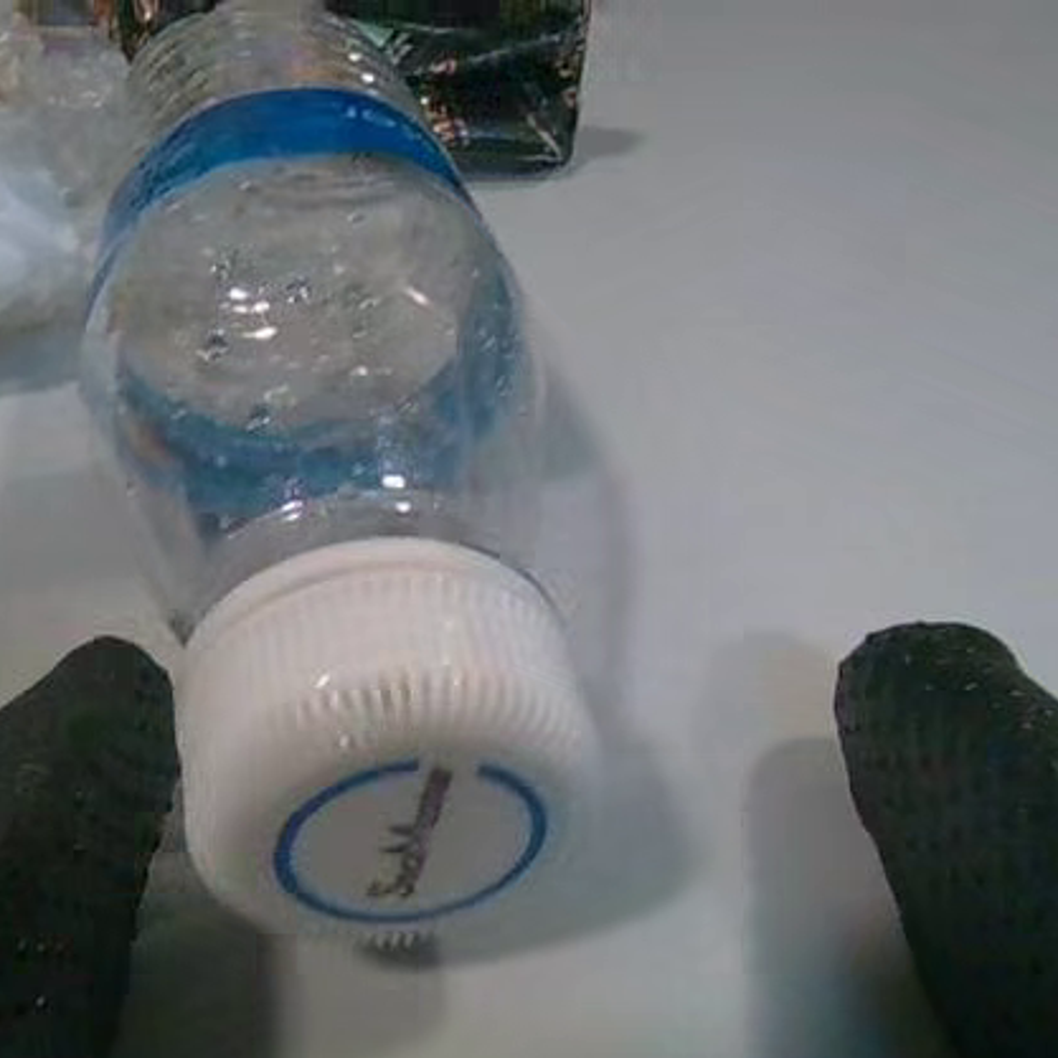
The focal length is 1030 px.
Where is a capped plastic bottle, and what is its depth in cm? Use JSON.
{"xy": [328, 587], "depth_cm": 7.0}
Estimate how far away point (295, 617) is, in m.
0.070
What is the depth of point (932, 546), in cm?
13.4
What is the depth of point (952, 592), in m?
0.128
